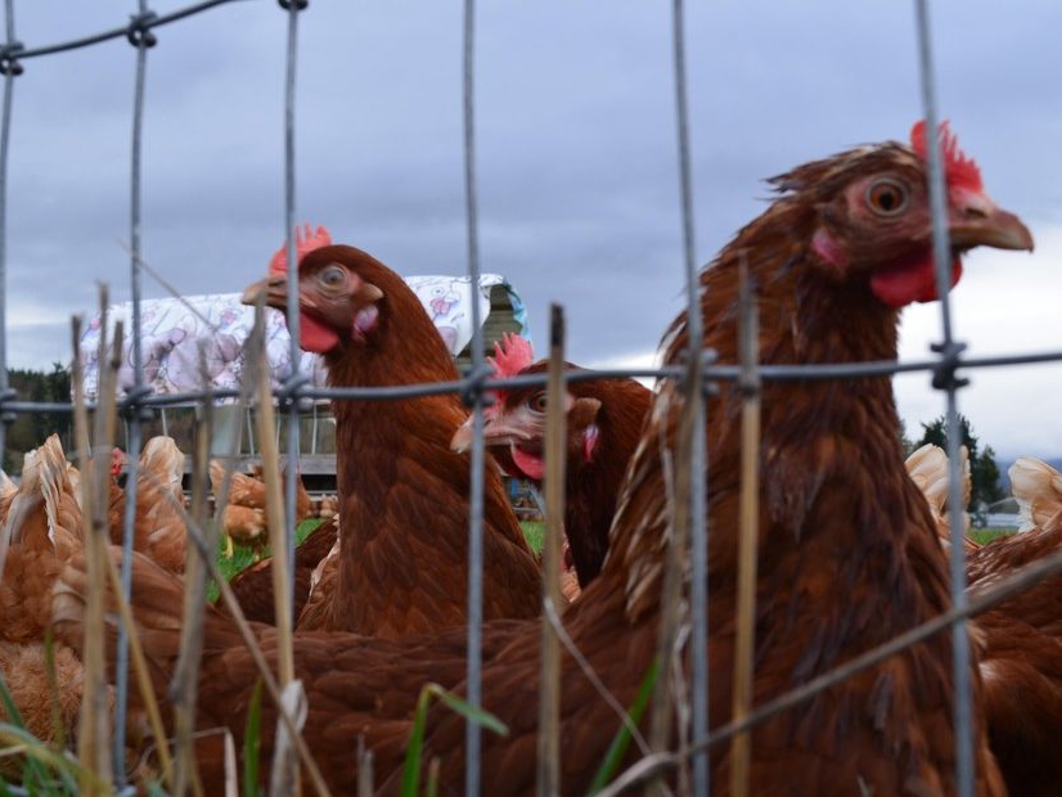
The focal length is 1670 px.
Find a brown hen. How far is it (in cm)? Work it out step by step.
Location: (397, 462)
Edge pixels: (340, 246), (444, 624)
Size in pixels = sqrt((444 - 340)^2 + (624 - 246)^2) = 392 px
Real size: about 22.0 cm
Distance = focal length * real size / size in pixels = 1670 * 22.0 / 392 = 93.7 cm
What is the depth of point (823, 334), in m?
0.63
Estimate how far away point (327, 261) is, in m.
0.98
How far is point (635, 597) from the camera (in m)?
0.64
